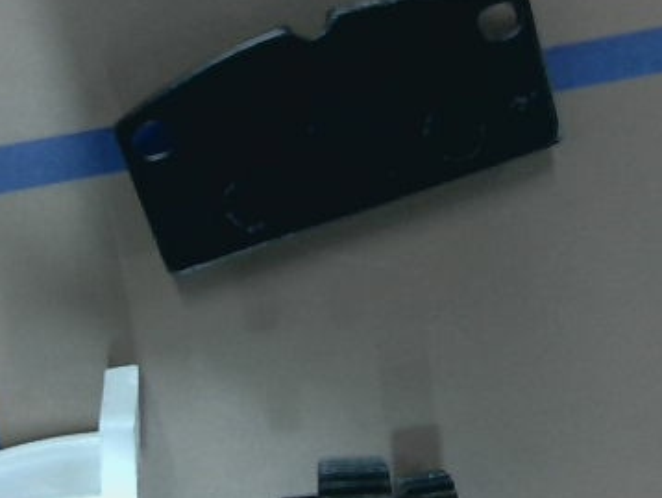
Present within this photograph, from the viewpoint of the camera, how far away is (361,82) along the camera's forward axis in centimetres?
17.3

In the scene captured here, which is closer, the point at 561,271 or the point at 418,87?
the point at 418,87

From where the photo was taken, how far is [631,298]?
8.15 inches

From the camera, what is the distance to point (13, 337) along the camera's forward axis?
18.6 cm

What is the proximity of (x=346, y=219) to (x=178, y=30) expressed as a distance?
5.4 centimetres

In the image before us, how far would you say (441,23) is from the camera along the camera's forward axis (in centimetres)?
17.3

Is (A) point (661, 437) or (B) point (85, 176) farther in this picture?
(A) point (661, 437)

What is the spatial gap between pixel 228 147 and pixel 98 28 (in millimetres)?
36

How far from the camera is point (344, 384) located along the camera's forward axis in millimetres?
201

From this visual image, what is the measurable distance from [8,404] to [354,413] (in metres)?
0.079

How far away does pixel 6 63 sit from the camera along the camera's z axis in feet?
0.560

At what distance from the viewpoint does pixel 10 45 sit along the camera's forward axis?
0.557ft

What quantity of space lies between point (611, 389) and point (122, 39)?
14.1 centimetres

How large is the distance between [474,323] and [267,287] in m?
0.050

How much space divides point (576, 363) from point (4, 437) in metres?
0.135

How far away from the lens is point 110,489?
0.171 metres

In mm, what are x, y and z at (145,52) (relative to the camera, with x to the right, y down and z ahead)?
(-38, -41, 175)

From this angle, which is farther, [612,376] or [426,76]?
[612,376]

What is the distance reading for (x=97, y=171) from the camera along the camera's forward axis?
179mm

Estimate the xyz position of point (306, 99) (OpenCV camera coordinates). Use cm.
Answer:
(-0.5, -3.0, 17.2)

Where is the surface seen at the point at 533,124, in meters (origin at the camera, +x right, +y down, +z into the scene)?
(0.042, -0.026, 0.181)
